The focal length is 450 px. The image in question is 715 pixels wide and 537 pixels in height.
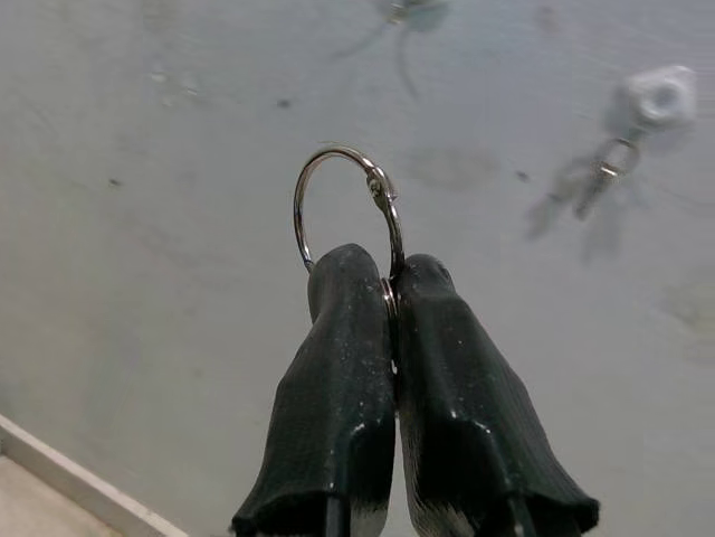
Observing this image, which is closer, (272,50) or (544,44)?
(544,44)

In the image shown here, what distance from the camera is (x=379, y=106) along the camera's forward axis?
0.436 m

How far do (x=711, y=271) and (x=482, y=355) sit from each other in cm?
43.3

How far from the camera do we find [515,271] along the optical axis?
442 mm

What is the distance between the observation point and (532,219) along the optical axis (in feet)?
1.382

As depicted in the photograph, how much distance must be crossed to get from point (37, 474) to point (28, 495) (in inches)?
1.41

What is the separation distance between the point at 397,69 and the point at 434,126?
63mm

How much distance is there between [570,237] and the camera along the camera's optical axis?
0.415 meters

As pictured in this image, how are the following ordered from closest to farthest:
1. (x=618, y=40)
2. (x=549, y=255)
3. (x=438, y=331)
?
(x=438, y=331) < (x=618, y=40) < (x=549, y=255)

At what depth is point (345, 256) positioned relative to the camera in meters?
0.097

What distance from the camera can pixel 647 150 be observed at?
0.370m

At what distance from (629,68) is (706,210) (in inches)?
5.25

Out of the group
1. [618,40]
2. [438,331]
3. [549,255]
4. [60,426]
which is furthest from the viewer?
[60,426]

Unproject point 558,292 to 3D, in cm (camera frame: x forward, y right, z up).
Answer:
(43.6, 19.5, -2.7)

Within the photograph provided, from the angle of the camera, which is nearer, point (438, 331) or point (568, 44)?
point (438, 331)

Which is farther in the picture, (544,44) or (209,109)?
(209,109)

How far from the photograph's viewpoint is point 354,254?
9.8 cm

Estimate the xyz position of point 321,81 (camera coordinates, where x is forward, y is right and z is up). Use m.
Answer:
(0.447, -0.035, 0.181)

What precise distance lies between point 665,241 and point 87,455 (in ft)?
3.157

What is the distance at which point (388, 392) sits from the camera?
62mm

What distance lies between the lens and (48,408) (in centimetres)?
83.0

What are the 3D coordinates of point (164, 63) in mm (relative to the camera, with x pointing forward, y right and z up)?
(502, -213, 224)

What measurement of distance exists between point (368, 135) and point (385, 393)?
16.27 inches
